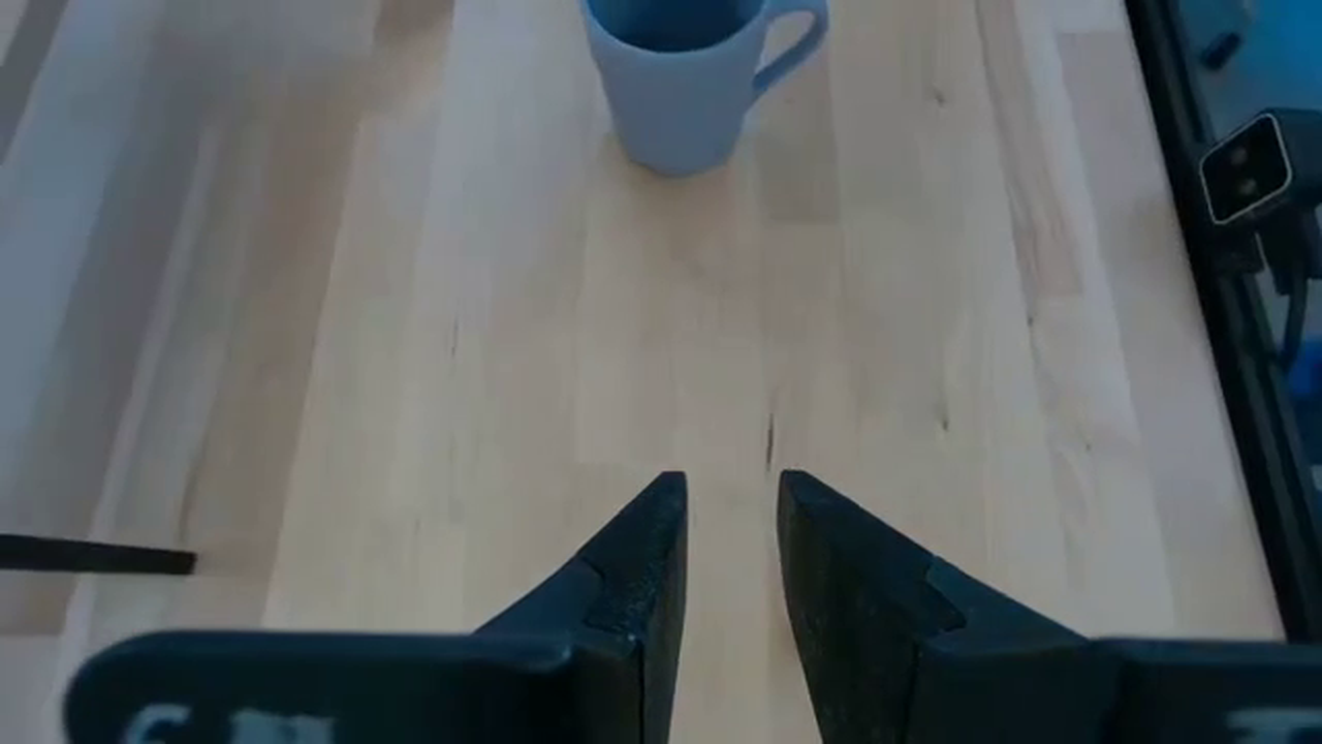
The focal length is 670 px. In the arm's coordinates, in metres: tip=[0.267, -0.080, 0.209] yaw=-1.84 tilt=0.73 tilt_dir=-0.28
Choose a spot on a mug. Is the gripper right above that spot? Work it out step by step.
Mug: pixel (672, 83)
Spot straight below the gripper: (686, 594)
Error right in the image: about -0.006 m
Error up in the image: about 0.218 m
Image right, in the arm's axes = (cos(yaw), sin(yaw)) = (cos(-1.84), sin(-1.84)) = (-0.266, -0.964)
Image up, in the arm's axes = (-sin(yaw), cos(yaw)) = (0.964, -0.266)
Move = error right * image right + error up * image up = -0.006 * (-0.266, -0.964) + 0.218 * (0.964, -0.266) = (0.212, -0.052) m
New position = tip + move = (0.267, -0.080) + (0.212, -0.052) = (0.479, -0.132) m
Distance to move = sqrt(0.212^2 + (-0.052)^2) = 0.218 m
Lined up (within 0.02 m)? 0.218 >= 0.02, so no
